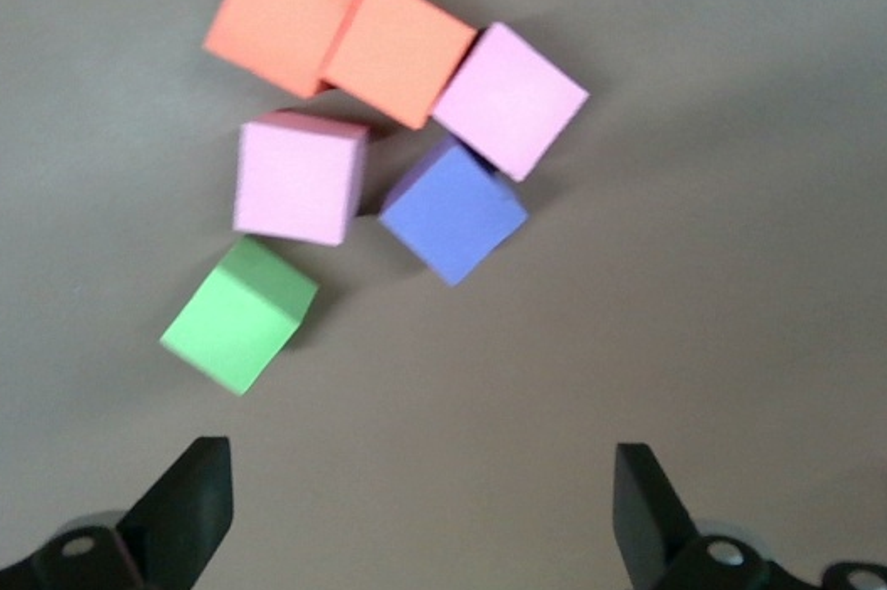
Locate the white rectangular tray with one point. not in this picture
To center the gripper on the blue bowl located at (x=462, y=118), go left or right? not in the image
